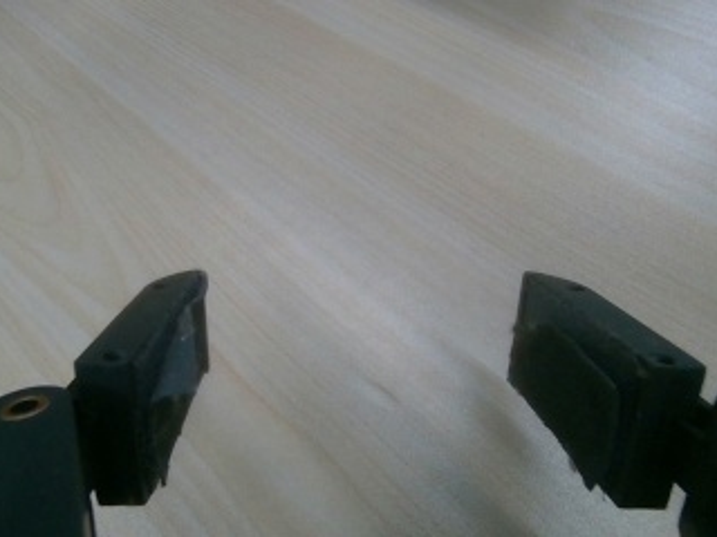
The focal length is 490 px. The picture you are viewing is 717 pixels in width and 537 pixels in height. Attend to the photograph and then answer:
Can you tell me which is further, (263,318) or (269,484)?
(263,318)

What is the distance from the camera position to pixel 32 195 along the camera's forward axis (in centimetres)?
16.5

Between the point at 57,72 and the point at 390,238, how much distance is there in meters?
0.165

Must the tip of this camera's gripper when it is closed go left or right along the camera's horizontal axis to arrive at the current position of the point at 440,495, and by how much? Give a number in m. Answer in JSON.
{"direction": "right", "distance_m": 0.020}

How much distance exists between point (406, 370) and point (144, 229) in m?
0.096

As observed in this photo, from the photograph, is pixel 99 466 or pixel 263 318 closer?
pixel 99 466

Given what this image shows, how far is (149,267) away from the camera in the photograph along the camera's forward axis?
0.148m

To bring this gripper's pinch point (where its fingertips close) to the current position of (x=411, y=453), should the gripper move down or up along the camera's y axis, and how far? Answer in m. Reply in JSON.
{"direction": "down", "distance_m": 0.038}

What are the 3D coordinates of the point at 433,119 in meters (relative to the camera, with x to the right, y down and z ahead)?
(0.026, -0.052, 0.172)

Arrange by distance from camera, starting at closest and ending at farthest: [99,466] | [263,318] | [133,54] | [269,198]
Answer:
[99,466] → [263,318] → [269,198] → [133,54]

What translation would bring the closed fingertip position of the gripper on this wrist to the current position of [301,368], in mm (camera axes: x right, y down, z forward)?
(-14, 20, 18)

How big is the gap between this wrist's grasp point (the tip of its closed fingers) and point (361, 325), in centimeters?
2.5

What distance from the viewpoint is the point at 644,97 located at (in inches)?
6.77

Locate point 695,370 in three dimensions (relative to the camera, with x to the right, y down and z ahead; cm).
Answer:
(4.4, 1.4, 6.8)

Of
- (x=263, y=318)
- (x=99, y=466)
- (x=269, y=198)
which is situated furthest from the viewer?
(x=269, y=198)

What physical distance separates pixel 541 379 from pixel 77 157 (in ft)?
0.563

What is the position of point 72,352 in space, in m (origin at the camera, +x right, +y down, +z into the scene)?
(-0.084, 0.025, 0.135)

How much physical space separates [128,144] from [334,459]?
0.134 metres

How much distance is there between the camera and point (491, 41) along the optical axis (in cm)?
19.0

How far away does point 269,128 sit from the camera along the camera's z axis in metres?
0.174

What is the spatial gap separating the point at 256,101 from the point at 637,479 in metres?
0.163

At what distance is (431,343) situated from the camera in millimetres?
133

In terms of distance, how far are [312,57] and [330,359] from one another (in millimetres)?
125

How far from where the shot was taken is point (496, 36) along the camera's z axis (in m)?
0.191

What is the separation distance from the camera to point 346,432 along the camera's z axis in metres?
0.123

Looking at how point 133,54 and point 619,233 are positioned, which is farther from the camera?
point 133,54

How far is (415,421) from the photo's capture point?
123 mm
